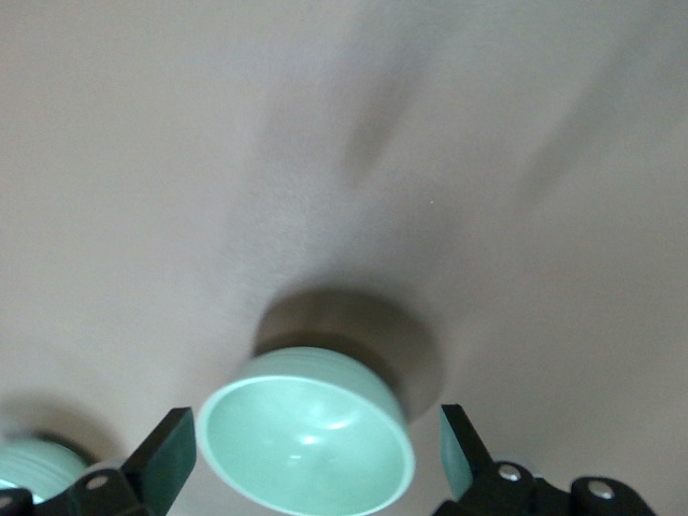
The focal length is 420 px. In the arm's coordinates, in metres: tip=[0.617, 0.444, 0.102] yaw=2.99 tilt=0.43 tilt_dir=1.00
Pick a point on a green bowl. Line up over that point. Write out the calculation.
Green bowl: at (306, 441)
Where the gripper would land: (357, 277)
Gap right in the image ~ -0.031 m
Gap up in the image ~ -0.121 m
Image right, in the arm's axes = (cos(yaw), sin(yaw)) = (cos(2.99), sin(2.99)) = (-0.989, 0.151)
Image up, in the arm's axes = (-sin(yaw), cos(yaw)) = (-0.151, -0.989)
Move = gap right * image right + gap up * image up = -0.031 * (-0.989, 0.151) + (-0.121) * (-0.151, -0.989) = (0.049, 0.115) m
Goal = tip + move = (0.617, 0.444) + (0.049, 0.115) = (0.666, 0.559) m
Distance to move = sqrt(0.049**2 + 0.115**2) = 0.125 m
Lined up already (within 0.02 m)? 0.125 >= 0.02, so no
